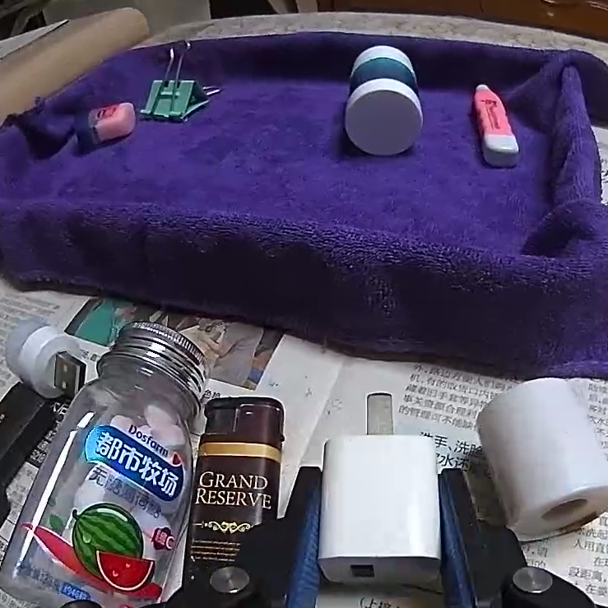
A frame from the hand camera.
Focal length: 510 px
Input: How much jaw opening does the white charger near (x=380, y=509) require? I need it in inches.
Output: Something like 0.9 inches.
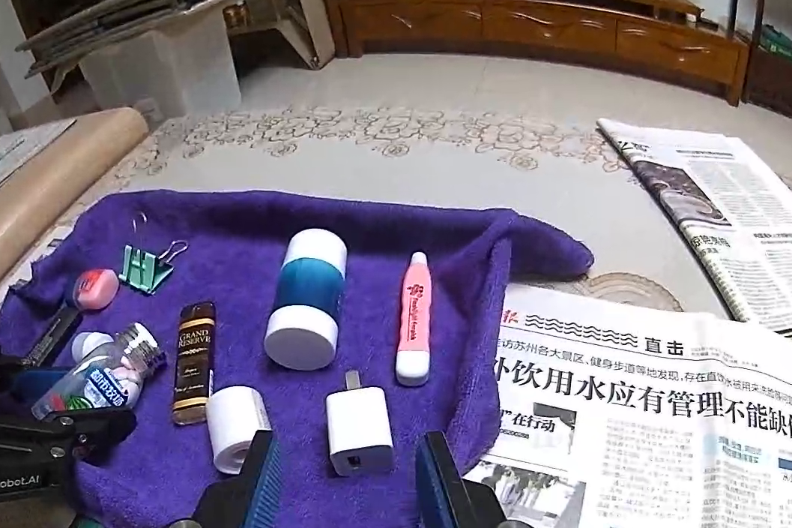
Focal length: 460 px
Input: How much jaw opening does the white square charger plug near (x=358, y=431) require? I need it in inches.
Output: Something like 1.0 inches.
